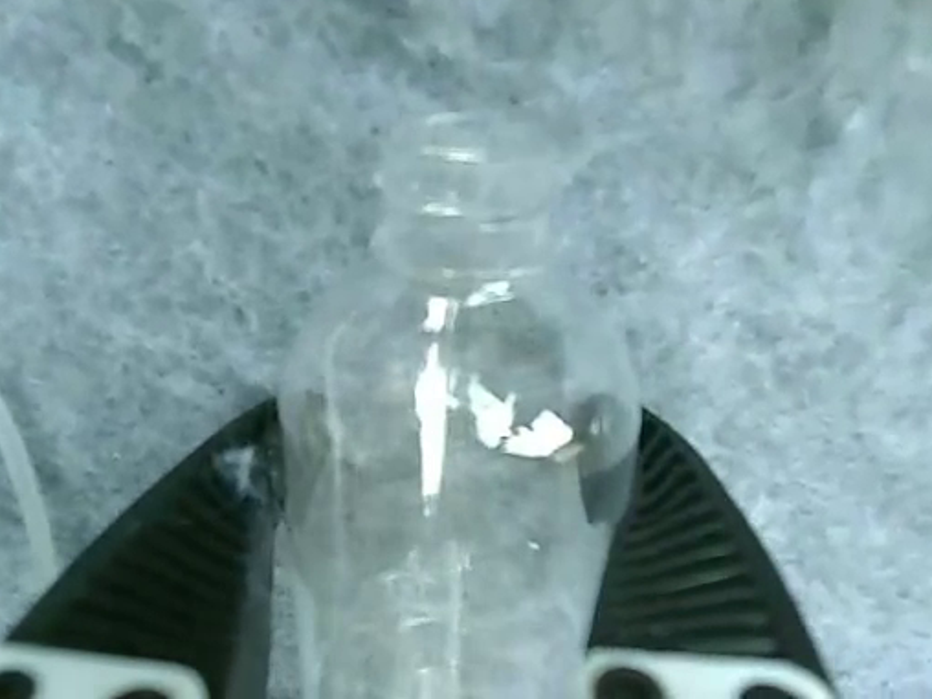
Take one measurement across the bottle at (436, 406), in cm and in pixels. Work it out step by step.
True size ≈ 4.7 cm
Edge pixels: (281, 406), (639, 406)
Size in the image = 639 - 281 = 358 px
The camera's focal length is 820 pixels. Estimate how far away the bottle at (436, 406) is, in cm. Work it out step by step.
Distance from the camera = focal length × true size / size in the image = 820 × 4.7 / 358 = 10.8 cm
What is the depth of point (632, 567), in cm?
9.1
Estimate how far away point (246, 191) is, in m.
0.104
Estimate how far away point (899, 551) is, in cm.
12.8
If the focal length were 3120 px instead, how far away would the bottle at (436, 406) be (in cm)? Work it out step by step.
Distance from the camera = focal length × true size / size in the image = 3120 × 4.7 / 358 = 41.0 cm
